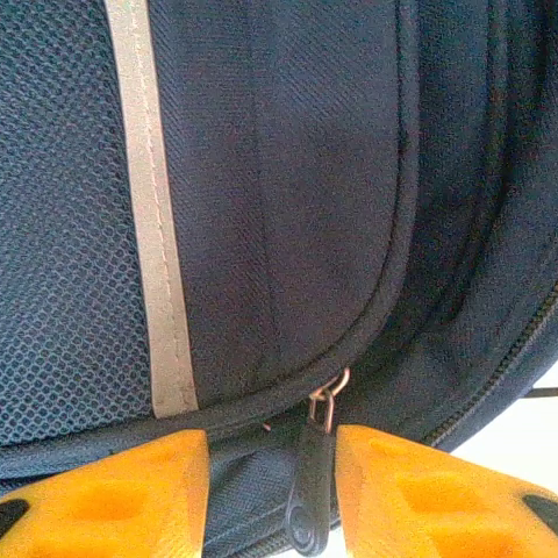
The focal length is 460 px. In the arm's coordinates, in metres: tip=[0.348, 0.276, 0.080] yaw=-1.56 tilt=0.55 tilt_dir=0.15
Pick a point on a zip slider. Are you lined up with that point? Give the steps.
Zip slider: pixel (309, 502)
Spot straight below the gripper: (277, 429)
Error right in the image ≈ 0.008 m
Error up in the image ≈ -0.015 m
Image right, in the arm's axes = (cos(yaw), sin(yaw)) = (cos(-1.56), sin(-1.56)) = (0.011, -1.000)
Image up, in the arm's axes = (-sin(yaw), cos(yaw)) = (1.000, 0.011)
Move = error right * image right + error up * image up = 0.008 * (0.011, -1.000) + (-0.015) * (1.000, 0.011) = (-0.015, -0.008) m
New position = tip + move = (0.348, 0.276) + (-0.015, -0.008) = (0.333, 0.268) m
Length of the move = sqrt((-0.015)^2 + (-0.008)^2) = 0.017 m
Lined up (within 0.02 m)? 0.017 < 0.02, so yes
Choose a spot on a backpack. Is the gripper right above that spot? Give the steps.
Backpack: pixel (174, 212)
Spot straight below the gripper: (277, 429)
Error right in the image ≈ -0.020 m
Error up in the image ≈ 0.050 m
Image right, in the arm's axes = (cos(yaw), sin(yaw)) = (cos(-1.56), sin(-1.56)) = (0.011, -1.000)
Image up, in the arm's axes = (-sin(yaw), cos(yaw)) = (1.000, 0.011)
Move = error right * image right + error up * image up = -0.020 * (0.011, -1.000) + 0.050 * (1.000, 0.011) = (0.050, 0.021) m
New position = tip + move = (0.348, 0.276) + (0.050, 0.021) = (0.398, 0.297) m
Length of the move = sqrt(0.050^2 + 0.021^2) = 0.054 m
Lined up (within 0.02 m)? 0.054 >= 0.02, so no
